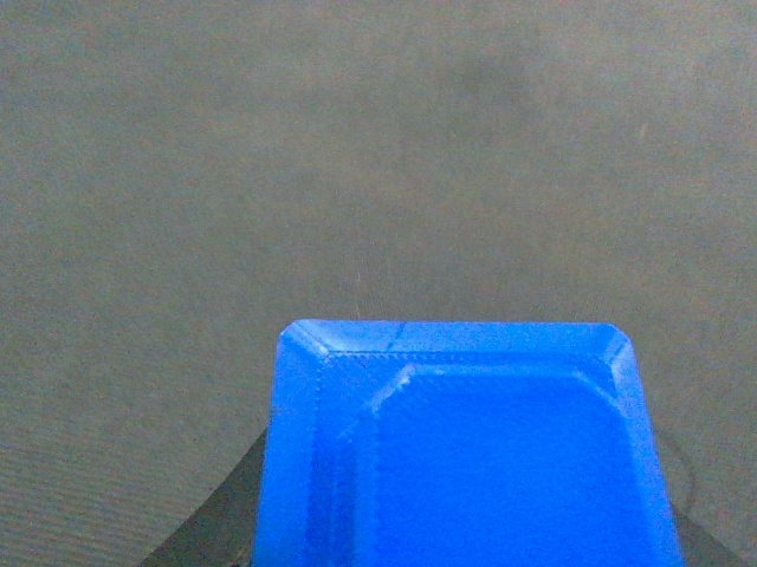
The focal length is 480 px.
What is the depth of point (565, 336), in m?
0.067
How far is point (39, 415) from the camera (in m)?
0.206
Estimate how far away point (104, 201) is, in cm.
29.8
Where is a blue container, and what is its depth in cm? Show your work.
Position in the image: (432, 443)
Endpoints: (267, 443), (652, 443)
Size in pixels = 652 - 267 = 385 px
Real size ≈ 4.9 cm
Depth = focal length * real size / size in pixels = 480 * 4.9 / 385 = 6.1 cm
